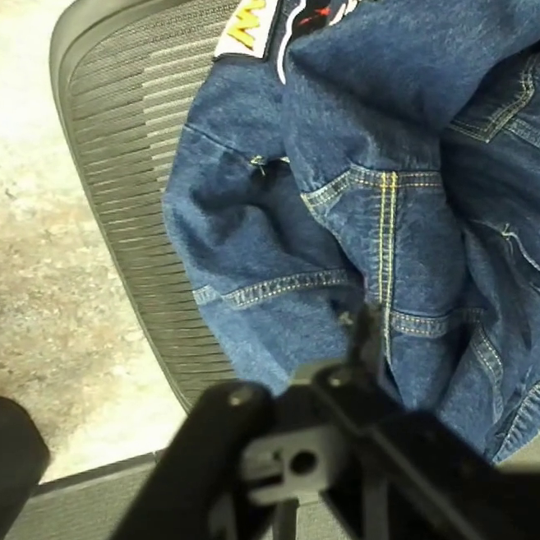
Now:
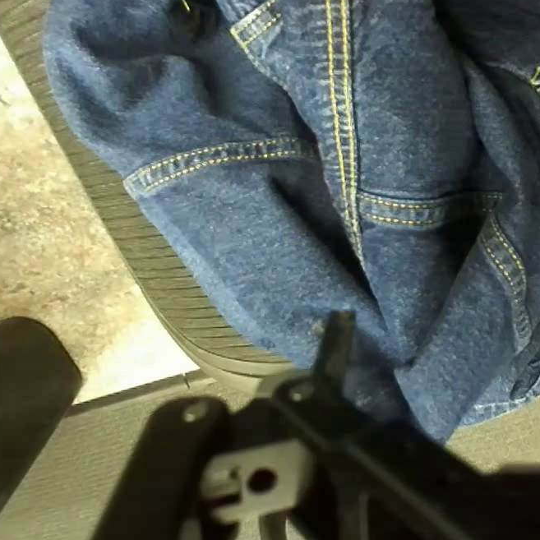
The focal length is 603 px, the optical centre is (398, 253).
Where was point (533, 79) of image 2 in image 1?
[504, 232]
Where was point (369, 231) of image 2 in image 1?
[398, 337]
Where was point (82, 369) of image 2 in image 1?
[51, 448]
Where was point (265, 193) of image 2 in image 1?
[327, 310]
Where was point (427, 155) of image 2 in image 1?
[439, 288]
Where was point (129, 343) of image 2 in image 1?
[102, 423]
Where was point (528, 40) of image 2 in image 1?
[499, 205]
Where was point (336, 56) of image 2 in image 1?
[385, 225]
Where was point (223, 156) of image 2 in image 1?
[296, 283]
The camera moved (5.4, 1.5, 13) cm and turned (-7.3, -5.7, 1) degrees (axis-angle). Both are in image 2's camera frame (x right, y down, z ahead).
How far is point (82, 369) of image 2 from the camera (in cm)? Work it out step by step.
In image 1: (51, 448)
Lens distortion: small
Corrected for the turn = (51, 448) rotated by (7.3, 5.7, -1) degrees = (139, 364)
Shift in x = 139 - 82 = 57 px
Pixels from centre = 139 - 398 = -259 px
Depth = (focal length · move right - pixels from centre · move ahead) / shift = (603 · 5.4 - (-259) · 13) / 57 = (3256.2 - (-3367)) / 57 = 6623.2 / 57 = 116.2 cm
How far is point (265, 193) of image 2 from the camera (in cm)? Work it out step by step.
In image 1: (327, 310)
Lens distortion: small
Corrected for the turn = (327, 310) rotated by (7.3, 5.7, -1) degrees = (388, 234)
Shift in x = 388 - 265 = 123 px
Pixels from centre = 388 - 398 = -10 px
Depth = (focal length · move right - pixels from centre · move ahead) / shift = (603 · 5.4 - (-10) · 13) / 123 = (3256.2 - (-130)) / 123 = 3386.2 / 123 = 27.5 cm
